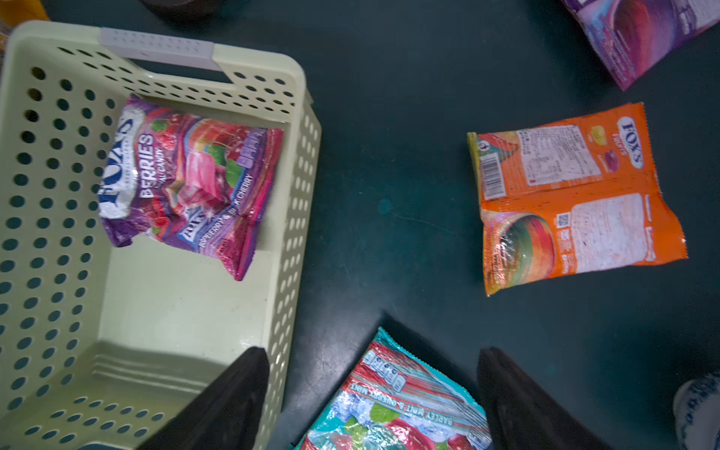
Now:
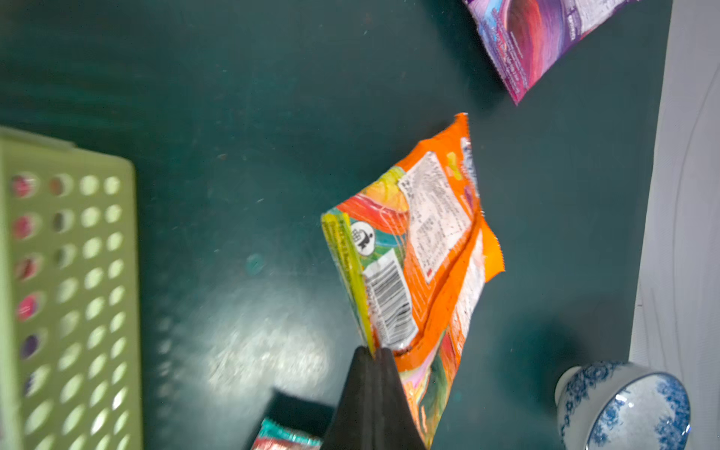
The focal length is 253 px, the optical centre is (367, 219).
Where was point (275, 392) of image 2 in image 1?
[384, 313]
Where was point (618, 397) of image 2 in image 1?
out of view
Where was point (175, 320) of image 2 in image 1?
[327, 238]
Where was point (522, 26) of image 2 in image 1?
[629, 24]
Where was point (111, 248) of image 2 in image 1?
[310, 173]
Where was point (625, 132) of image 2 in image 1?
out of view
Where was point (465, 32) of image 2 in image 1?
[571, 35]
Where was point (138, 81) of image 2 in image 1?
[330, 79]
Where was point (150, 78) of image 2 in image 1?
[337, 77]
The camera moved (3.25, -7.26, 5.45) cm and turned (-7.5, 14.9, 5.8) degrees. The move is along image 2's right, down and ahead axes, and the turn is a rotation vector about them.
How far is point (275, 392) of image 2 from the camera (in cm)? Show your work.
In image 1: (384, 313)
Lens distortion: small, but non-square pixels can throw off triangulation
Estimated depth ≈ 19.6 cm
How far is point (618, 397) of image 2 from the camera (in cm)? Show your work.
In image 1: out of view, so can't triangulate
Estimated depth ≈ 20.3 cm
